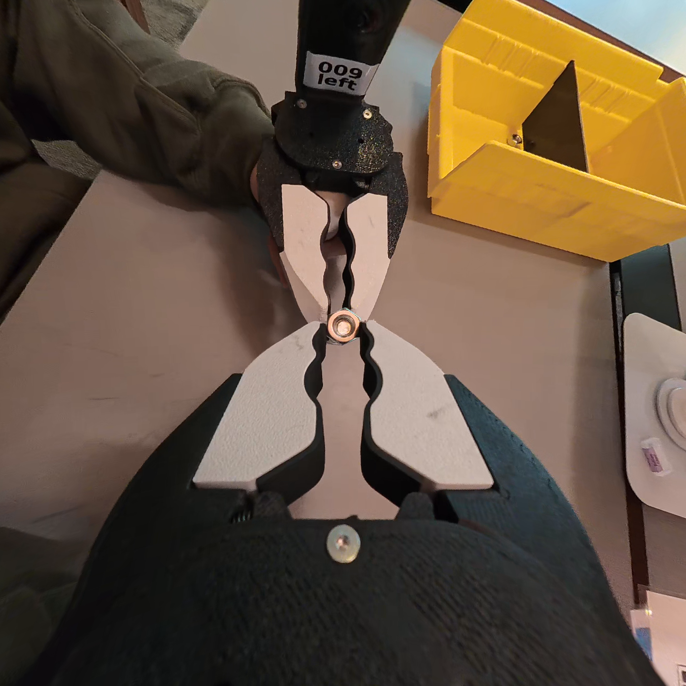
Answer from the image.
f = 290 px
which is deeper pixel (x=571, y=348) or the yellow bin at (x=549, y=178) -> Pixel (x=571, y=348).
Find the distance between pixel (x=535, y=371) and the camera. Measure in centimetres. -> 31.4cm.
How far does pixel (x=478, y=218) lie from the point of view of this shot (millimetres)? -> 333mm.
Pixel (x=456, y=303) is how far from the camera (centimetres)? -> 31.4cm.
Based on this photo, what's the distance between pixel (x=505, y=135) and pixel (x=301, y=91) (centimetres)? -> 36.7cm.
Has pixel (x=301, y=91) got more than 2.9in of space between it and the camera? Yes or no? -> Yes.
